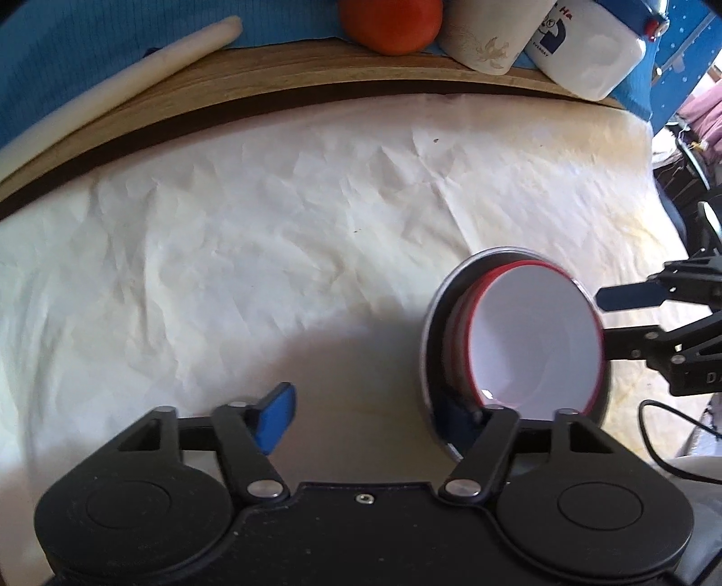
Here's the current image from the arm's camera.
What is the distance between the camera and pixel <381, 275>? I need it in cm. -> Approx. 20.6 cm.
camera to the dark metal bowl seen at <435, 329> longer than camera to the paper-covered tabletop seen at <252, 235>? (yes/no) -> No.
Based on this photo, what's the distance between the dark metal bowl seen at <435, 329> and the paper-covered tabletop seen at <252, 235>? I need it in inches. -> Approx. 5.0 in.
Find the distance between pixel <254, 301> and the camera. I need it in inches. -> Approx. 7.4 in.
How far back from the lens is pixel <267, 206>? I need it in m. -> Approx. 0.208 m.
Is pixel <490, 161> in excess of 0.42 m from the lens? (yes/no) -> No.
